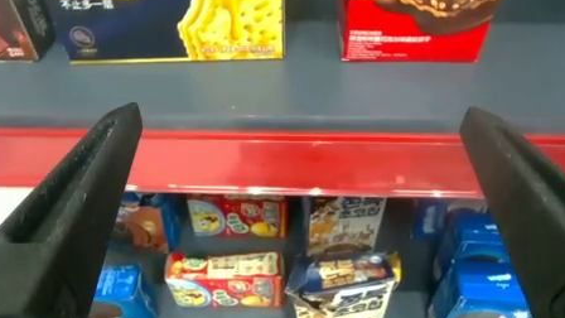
I'd like the distance from the camera to the surface at (249, 237). (Unit: m) Use a full sentence.
Answer:
In camera coordinates, the surface at (249, 237) has a depth of 0.61 metres.
Any idea how far the surface at (455, 92) is from the surface at (51, 76) in m? Reply in plain English.
Answer:
Straight-line distance, the surface at (455, 92) to the surface at (51, 76): 0.28 metres.
Can you tell how far the surface at (51, 300) is from the camera in m? Use a full sentence.
Answer:
The depth of the surface at (51, 300) is 0.07 metres.
Can you see whether the surface at (51, 76) or the surface at (484, 240) is farther from the camera? Use a full sentence.
Answer:
Between the surface at (51, 76) and the surface at (484, 240), the object deeper in the scene is the surface at (484, 240).
How far is the surface at (242, 10) from me, looking through this camera in m? Use a full sentence.
Answer:
Seen from the camera, the surface at (242, 10) lies at a depth of 0.27 metres.
From this vantage point, how far off is the surface at (401, 115) in m? Use a full sentence.
Answer:
Seen from the camera, the surface at (401, 115) lies at a depth of 0.26 metres.
Need depth of the surface at (455, 92) from the camera. (Unit: m) Use a full sentence.
Answer:
Along the camera's viewing axis, the surface at (455, 92) is 0.28 metres out.
